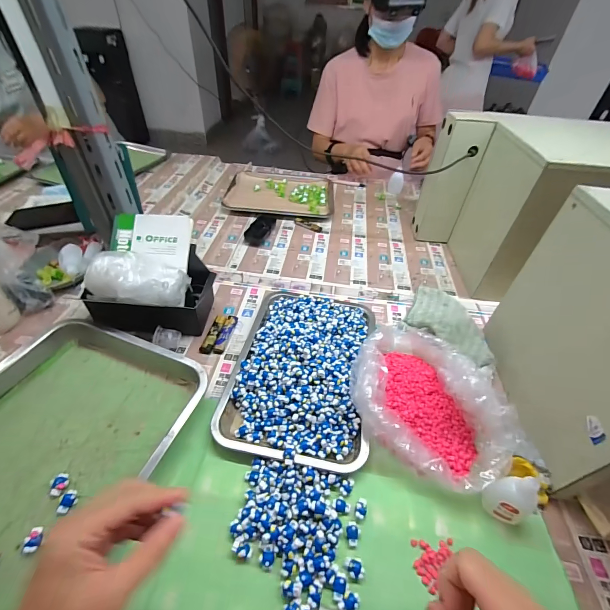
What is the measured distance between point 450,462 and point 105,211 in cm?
70.4

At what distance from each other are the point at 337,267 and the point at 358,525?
0.505 m

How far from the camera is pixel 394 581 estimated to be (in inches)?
12.98

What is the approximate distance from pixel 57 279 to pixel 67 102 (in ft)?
1.095

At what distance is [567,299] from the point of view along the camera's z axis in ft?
1.391

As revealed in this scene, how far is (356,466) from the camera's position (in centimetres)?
40.0

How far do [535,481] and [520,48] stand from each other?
2106mm

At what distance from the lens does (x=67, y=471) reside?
0.392 meters

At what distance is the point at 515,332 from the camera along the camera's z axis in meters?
0.515

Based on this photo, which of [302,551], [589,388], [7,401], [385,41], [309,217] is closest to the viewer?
[302,551]

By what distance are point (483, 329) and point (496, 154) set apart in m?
0.374

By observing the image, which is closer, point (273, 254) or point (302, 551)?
point (302, 551)

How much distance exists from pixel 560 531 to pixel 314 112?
1.327m

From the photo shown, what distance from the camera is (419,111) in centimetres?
120.5

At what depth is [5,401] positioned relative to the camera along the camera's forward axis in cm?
44.0

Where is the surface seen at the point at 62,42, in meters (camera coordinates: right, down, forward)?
(-0.321, -0.349, 0.419)

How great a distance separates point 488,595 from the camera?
0.219 meters

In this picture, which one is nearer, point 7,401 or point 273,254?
point 7,401

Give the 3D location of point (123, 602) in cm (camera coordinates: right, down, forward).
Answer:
(-12.4, 20.3, 21.5)

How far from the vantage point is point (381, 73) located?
1.091 m

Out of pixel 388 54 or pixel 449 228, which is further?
pixel 388 54

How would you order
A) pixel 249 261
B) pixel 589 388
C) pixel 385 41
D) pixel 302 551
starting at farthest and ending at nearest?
pixel 385 41 → pixel 249 261 → pixel 589 388 → pixel 302 551

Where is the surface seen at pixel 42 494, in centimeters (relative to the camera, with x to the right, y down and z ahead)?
(-31.1, 22.5, 37.4)
